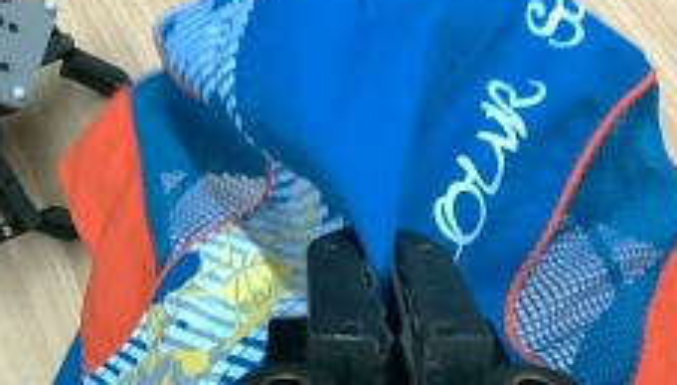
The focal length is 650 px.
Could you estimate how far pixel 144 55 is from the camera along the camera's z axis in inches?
17.06

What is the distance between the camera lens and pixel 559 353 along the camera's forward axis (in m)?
0.14

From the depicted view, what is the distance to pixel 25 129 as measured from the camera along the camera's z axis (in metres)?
0.41

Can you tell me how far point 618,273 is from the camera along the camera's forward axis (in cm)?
14.6

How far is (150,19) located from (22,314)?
21.2cm

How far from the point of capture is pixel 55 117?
0.41m

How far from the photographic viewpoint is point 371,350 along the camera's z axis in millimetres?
77

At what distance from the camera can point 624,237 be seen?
0.488 ft

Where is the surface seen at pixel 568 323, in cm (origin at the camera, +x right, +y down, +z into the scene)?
(4.9, 2.8, 13.9)

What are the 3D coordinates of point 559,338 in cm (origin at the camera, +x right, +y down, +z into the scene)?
(4.7, 3.1, 13.7)

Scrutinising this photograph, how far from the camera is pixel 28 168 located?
0.40m

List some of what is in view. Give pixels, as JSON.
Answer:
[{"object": "blue fabric", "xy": [463, 108]}]
